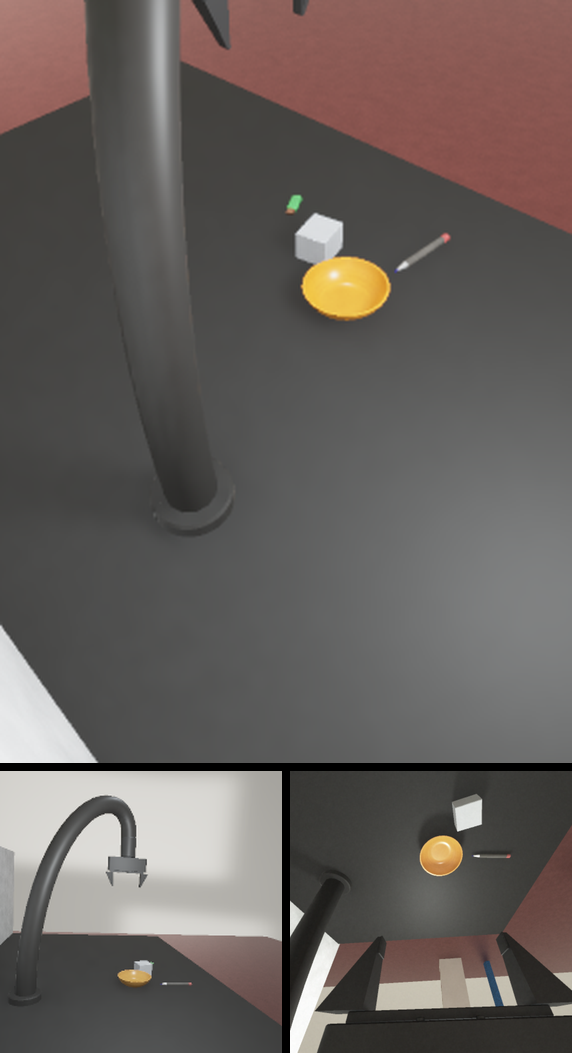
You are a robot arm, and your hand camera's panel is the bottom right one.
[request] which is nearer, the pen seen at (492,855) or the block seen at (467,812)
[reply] the block
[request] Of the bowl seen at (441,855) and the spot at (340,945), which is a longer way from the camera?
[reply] the spot at (340,945)
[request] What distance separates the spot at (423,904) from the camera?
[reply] 58.0 centimeters
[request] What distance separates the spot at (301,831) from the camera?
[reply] 35.5 centimeters
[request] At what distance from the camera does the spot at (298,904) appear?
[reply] 54.3 centimeters
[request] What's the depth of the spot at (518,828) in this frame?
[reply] 38.0 centimeters
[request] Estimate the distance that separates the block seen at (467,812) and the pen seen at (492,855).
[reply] 16.4 centimeters
